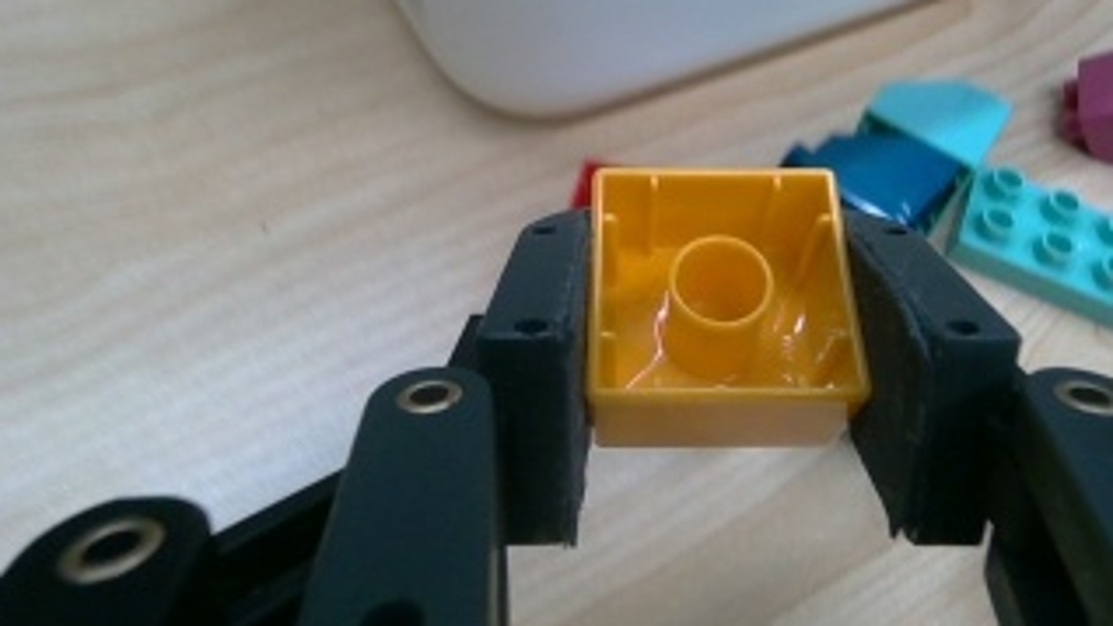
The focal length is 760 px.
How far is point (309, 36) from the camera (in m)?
0.233
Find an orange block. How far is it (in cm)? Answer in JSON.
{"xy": [726, 347], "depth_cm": 9.4}
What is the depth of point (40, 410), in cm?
15.9
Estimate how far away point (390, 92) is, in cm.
22.3
